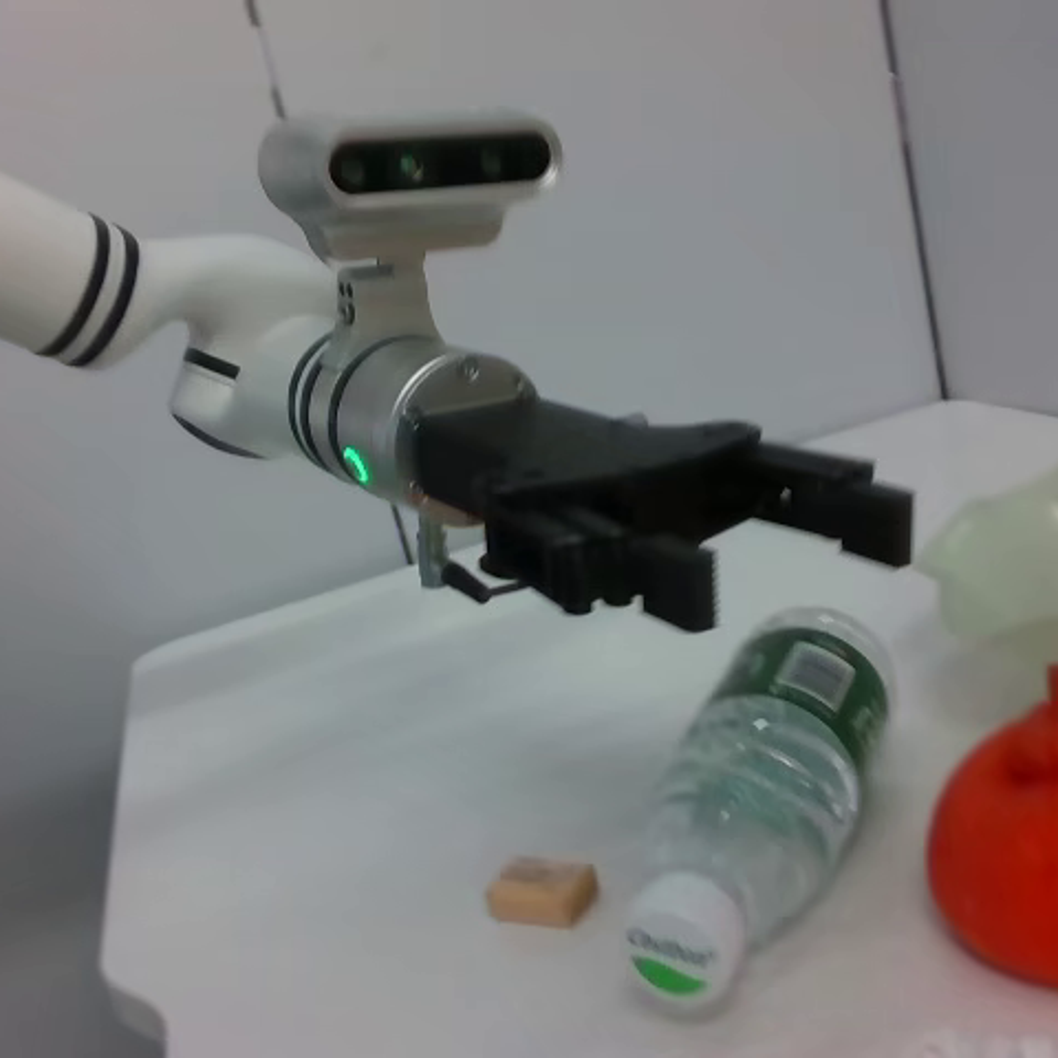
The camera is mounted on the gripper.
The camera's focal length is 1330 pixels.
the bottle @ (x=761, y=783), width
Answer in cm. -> approx. 6 centimetres
